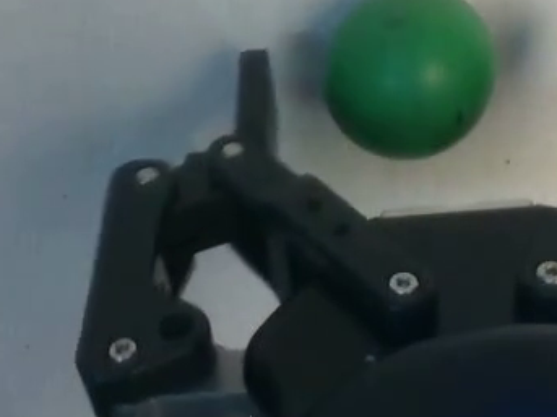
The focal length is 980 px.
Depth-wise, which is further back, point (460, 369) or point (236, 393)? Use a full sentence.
Of point (460, 369) and point (236, 393), the more remote from the camera is point (236, 393).
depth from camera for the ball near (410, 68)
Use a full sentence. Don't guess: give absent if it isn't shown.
The depth of the ball near (410, 68) is 22.8 centimeters.
